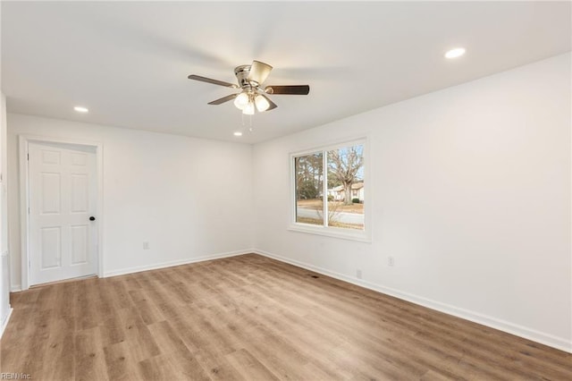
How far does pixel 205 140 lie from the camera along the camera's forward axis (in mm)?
5406

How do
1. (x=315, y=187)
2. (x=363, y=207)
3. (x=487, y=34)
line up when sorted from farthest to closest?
(x=315, y=187) > (x=363, y=207) > (x=487, y=34)

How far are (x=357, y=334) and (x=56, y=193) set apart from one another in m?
4.73

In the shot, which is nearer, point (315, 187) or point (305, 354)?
point (305, 354)

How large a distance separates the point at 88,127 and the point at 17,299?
2567 mm

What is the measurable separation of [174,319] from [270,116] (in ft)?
9.46

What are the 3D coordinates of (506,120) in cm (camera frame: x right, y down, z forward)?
(211, -67, 252)

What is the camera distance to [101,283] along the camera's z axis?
3.95 meters

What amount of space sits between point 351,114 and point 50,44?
335 centimetres

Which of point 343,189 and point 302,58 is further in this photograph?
point 343,189

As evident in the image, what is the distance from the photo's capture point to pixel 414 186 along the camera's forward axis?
3213mm

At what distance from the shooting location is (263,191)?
19.0ft

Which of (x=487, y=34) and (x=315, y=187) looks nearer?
(x=487, y=34)

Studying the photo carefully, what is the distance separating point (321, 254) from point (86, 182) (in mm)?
4104

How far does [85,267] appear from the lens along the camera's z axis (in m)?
4.37

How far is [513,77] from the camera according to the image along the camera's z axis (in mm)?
2475

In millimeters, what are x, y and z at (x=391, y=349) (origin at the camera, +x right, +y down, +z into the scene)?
(906, 1357, 2252)

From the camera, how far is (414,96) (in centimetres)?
314

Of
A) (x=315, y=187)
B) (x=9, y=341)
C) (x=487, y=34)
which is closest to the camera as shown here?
(x=487, y=34)

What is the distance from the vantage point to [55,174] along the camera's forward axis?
13.5 ft

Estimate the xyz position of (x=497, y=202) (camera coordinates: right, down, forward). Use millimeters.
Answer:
(2065, 118, 2572)

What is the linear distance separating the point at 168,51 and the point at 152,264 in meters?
3.87

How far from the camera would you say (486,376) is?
75.0 inches
